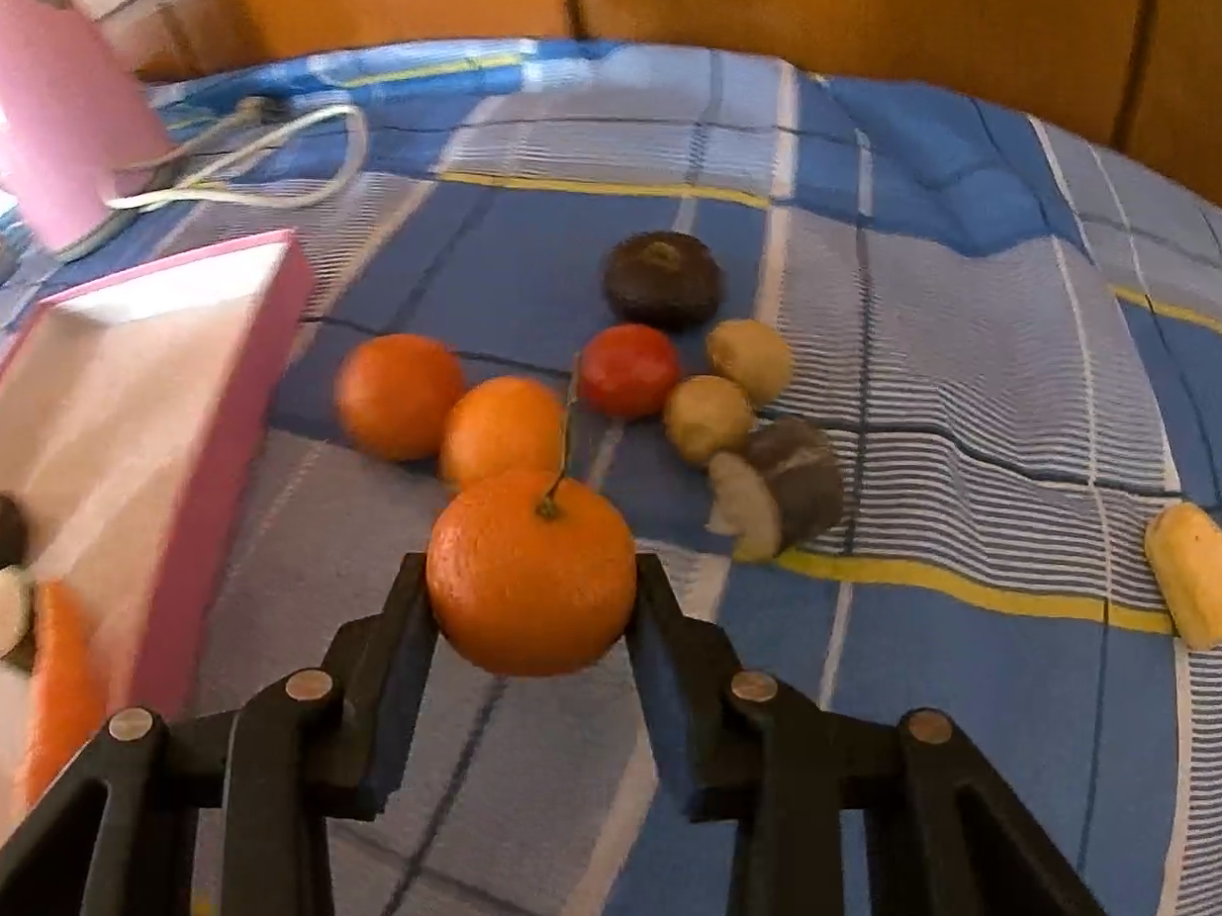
is the red fruit at (629,368) more than 0.8 in across

Yes

the spot where the dark round fruit at (662,279) is: what camera-relative move (left/right, up/down, forward/back) gets the red fruit at (629,368) there? Measure in inches. Count left and down and forward as positive.

(-0.6, -1.3, 0.8)

